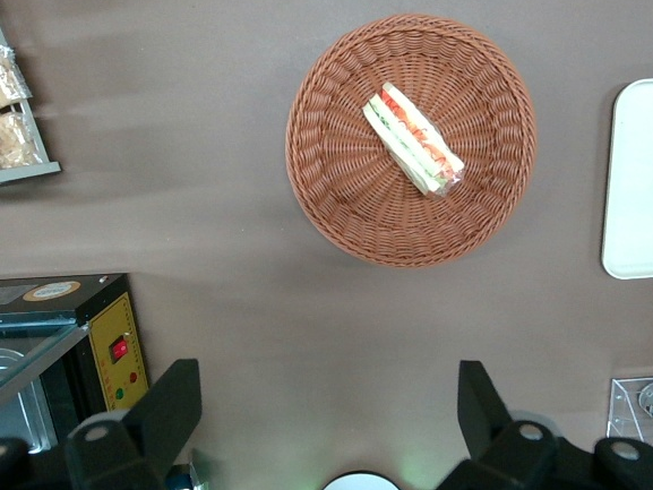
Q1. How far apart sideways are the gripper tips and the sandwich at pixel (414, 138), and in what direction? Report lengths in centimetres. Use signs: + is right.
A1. 6.8

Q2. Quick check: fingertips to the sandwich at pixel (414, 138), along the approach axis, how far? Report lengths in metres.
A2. 0.333

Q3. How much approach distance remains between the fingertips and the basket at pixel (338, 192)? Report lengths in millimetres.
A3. 419

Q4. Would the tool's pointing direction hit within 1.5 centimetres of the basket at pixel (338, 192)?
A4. no

